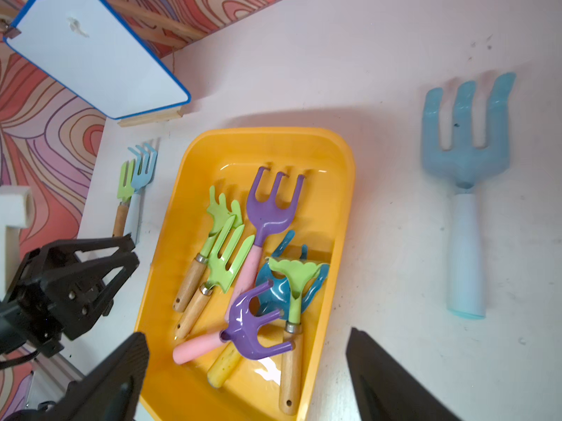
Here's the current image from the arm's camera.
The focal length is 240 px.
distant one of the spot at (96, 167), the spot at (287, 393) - The spot at (96, 167).
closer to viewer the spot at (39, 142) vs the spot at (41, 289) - The spot at (41, 289).
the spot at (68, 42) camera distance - 31.2 centimetres.
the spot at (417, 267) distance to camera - 26.3 centimetres.
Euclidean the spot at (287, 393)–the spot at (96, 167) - 68.7 centimetres.
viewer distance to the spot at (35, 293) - 19.5 centimetres.
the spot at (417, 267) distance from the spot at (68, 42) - 53.9 centimetres.
